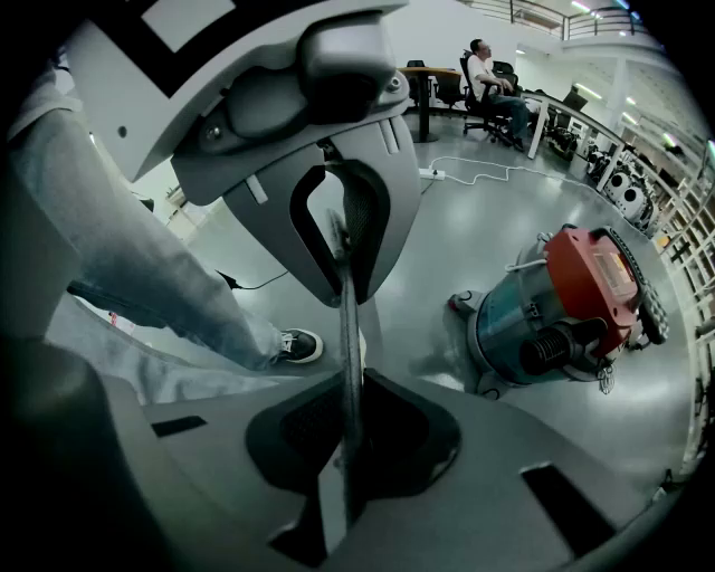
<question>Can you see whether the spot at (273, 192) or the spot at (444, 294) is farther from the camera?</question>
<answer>the spot at (444, 294)</answer>
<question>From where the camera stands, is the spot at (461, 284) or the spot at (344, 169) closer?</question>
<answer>the spot at (344, 169)</answer>
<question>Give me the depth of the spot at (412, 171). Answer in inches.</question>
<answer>3.3 in</answer>
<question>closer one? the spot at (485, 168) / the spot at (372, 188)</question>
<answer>the spot at (372, 188)</answer>
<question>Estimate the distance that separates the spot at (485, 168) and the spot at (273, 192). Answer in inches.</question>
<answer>52.9 in</answer>
